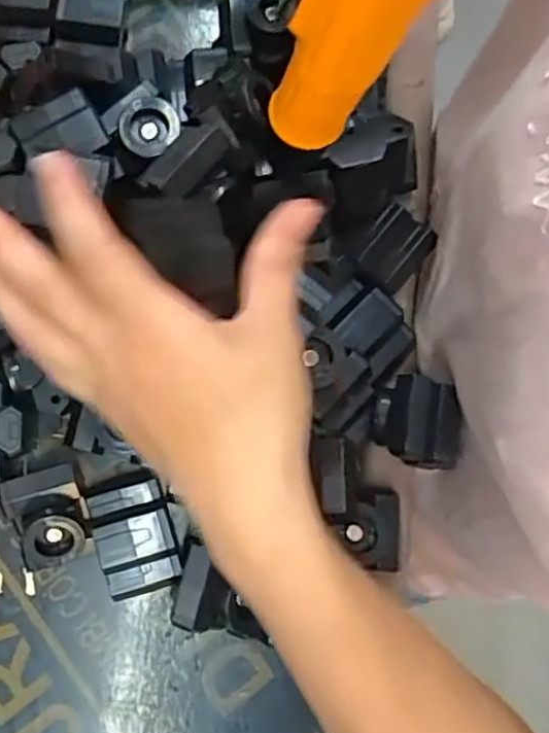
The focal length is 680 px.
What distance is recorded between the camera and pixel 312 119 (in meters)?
0.278

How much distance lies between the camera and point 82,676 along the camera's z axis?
371 mm

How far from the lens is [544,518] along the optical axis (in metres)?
0.275

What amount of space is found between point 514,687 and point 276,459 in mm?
938

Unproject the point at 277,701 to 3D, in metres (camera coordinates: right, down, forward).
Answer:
(-0.005, 0.179, 0.389)

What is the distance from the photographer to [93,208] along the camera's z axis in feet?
0.745

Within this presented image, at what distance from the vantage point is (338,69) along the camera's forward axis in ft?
0.791

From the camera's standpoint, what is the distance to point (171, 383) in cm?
23.3

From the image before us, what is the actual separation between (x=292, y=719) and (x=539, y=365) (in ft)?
0.769

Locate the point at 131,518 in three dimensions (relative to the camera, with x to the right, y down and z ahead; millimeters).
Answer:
(-78, 78, 351)

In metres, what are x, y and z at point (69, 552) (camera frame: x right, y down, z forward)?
(-0.111, 0.097, 0.351)

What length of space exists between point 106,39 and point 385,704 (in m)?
0.371

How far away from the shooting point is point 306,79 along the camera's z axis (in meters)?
0.256

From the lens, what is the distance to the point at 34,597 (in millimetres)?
370

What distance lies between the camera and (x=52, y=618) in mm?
371
